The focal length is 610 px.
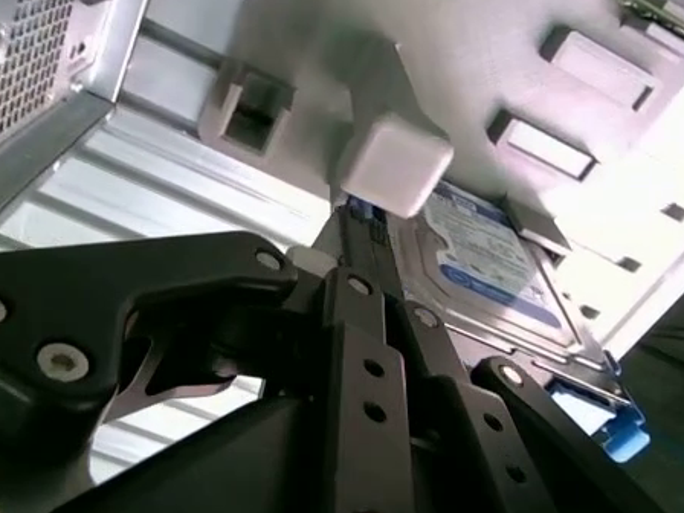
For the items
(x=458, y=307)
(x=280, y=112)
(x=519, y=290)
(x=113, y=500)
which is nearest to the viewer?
(x=113, y=500)

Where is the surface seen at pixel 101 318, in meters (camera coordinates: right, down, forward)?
(-0.033, 0.008, 0.081)

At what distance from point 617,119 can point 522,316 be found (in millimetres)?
147

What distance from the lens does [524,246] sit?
1.019 ft

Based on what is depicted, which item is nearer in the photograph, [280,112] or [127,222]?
[280,112]

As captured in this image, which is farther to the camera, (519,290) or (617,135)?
(617,135)

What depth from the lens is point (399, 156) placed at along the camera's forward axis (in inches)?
7.44

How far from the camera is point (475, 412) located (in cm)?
9.5

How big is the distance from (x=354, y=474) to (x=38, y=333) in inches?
1.68

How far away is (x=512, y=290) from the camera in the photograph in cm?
25.6

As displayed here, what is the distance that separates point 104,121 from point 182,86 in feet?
0.15

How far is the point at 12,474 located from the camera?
67mm

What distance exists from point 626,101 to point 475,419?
0.27 m

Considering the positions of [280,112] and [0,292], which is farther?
[280,112]

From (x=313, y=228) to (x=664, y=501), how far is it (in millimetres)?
1762

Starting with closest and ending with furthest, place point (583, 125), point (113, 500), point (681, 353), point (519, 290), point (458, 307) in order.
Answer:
point (113, 500)
point (458, 307)
point (519, 290)
point (583, 125)
point (681, 353)

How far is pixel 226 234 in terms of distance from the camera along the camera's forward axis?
117 millimetres

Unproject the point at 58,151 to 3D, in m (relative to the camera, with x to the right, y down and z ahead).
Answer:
(-0.120, -0.044, 0.251)

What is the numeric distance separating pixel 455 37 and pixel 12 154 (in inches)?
8.29

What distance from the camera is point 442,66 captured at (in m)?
0.31

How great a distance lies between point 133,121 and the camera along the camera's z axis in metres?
0.33

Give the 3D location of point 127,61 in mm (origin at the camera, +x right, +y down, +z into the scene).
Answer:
(-110, -100, 307)

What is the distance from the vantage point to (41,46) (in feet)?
0.73
